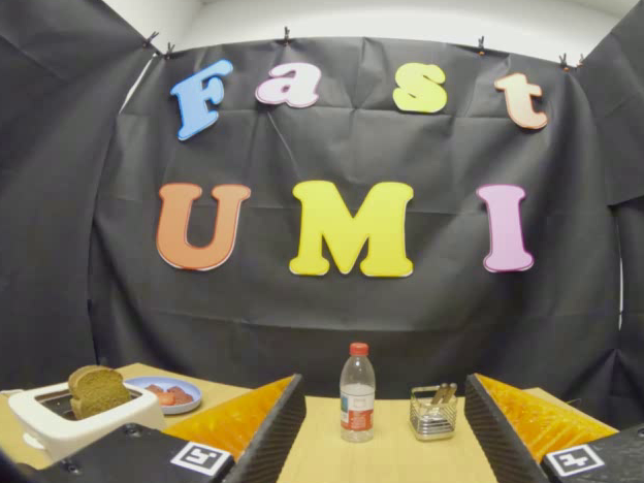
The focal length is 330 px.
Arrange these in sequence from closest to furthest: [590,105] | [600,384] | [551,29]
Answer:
[600,384]
[590,105]
[551,29]

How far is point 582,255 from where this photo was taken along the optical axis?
2.670 ft

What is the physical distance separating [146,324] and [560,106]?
5.599 feet

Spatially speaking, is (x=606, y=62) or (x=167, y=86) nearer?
(x=606, y=62)

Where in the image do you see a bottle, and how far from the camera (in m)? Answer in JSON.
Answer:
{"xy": [356, 392], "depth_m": 0.514}

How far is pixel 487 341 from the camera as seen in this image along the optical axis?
2.846ft

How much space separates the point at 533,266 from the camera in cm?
87.5

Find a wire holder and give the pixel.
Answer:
(433, 411)

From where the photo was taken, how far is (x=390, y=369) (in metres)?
0.878

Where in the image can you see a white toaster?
[85, 429]

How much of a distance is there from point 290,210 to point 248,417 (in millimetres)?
921

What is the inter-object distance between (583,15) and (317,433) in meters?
2.389

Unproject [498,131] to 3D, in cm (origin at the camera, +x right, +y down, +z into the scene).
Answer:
(58.7, -43.7, 96.1)

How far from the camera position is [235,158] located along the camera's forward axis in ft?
3.452

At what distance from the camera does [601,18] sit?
0.920 m

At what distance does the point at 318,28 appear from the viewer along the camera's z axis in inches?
47.47

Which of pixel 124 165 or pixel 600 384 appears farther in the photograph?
pixel 124 165

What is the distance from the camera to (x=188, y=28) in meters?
1.353

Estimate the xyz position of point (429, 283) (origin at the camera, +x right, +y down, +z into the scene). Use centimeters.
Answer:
(30.7, 14.1, 91.9)

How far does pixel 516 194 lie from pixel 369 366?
779 mm
